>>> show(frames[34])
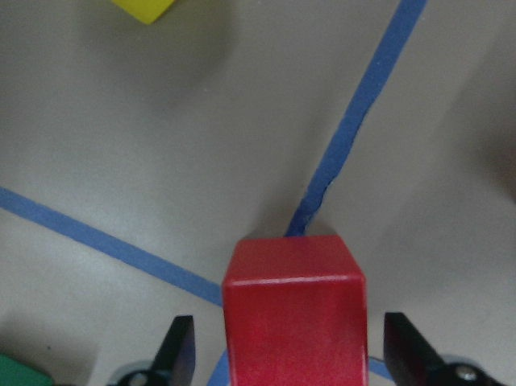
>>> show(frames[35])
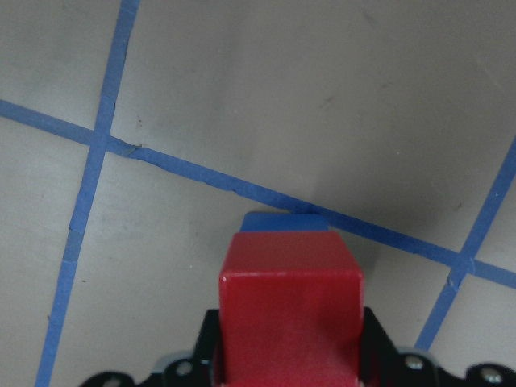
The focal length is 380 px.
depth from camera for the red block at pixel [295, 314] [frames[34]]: 0.127 metres.
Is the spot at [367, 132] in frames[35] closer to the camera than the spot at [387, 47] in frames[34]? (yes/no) No.
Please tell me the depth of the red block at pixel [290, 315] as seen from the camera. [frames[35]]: 0.130 metres.
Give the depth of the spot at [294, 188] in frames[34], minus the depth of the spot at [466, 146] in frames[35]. -0.046 metres.
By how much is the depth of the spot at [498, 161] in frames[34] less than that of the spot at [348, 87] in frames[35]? 0.051 metres.
